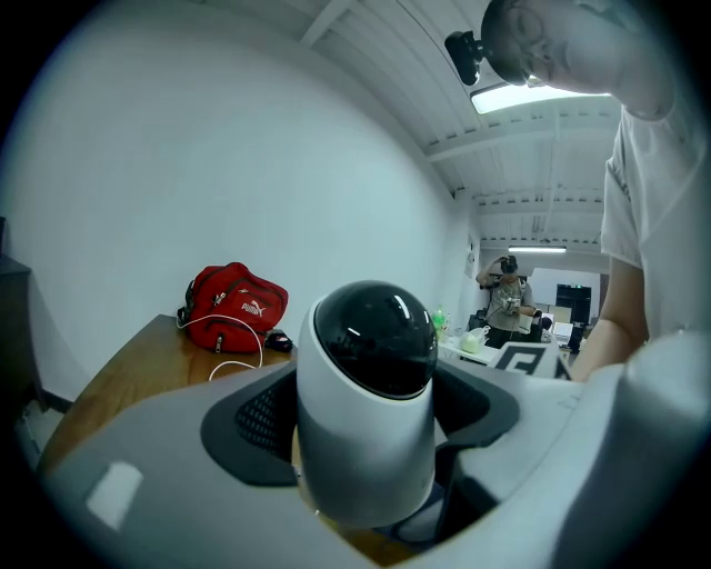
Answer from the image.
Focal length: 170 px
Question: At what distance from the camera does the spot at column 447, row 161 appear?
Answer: The camera is 193.3 cm from the spot at column 447, row 161.

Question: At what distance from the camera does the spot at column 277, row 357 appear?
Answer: The camera is 55.0 cm from the spot at column 277, row 357.

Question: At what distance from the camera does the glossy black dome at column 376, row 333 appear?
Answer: The camera is 8.6 cm from the glossy black dome at column 376, row 333.

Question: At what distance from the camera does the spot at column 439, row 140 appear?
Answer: The camera is 163.0 cm from the spot at column 439, row 140.

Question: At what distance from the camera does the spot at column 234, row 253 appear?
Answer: The camera is 69.2 cm from the spot at column 234, row 253.

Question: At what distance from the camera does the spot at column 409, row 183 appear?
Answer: The camera is 155.2 cm from the spot at column 409, row 183.

